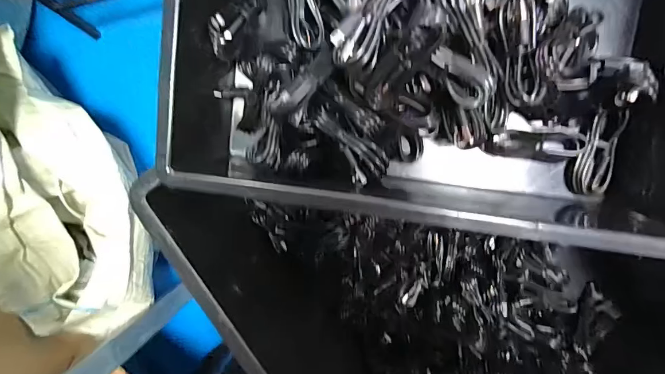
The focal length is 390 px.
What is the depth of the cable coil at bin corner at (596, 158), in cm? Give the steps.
Edge pixels: (607, 110), (581, 195)
True span ≈ 7.1 cm
Span in pixels = sqrt((607 - 581)^2 + (195 - 110)^2) = 89 px
Distance from the camera = focal length * true span / span in pixels = 390 * 7.1 / 89 = 31.1 cm
